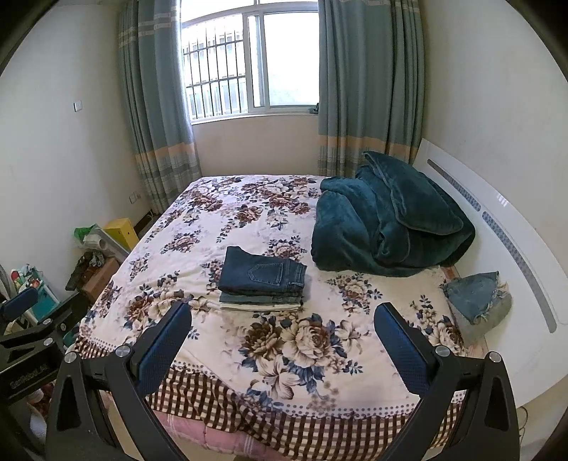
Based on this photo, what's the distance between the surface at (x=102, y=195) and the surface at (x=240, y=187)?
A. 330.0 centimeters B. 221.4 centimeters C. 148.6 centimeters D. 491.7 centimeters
C
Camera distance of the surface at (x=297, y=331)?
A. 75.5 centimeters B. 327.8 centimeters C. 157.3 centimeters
A
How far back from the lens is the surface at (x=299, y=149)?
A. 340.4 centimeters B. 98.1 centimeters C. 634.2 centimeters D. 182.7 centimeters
D
